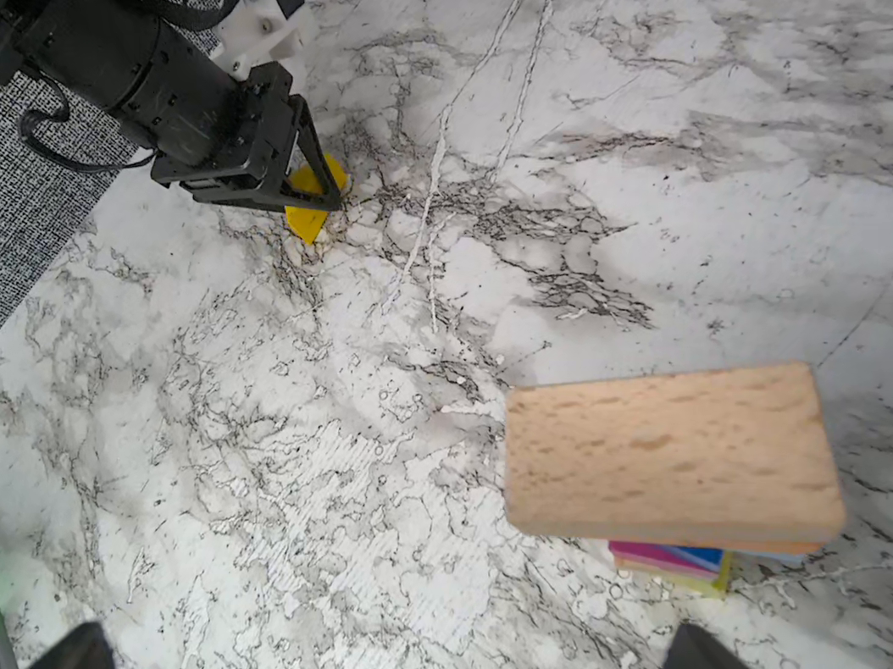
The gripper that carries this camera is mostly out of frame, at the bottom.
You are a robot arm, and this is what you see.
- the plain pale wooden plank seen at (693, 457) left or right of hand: right
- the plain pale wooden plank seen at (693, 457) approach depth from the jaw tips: 2.5 cm
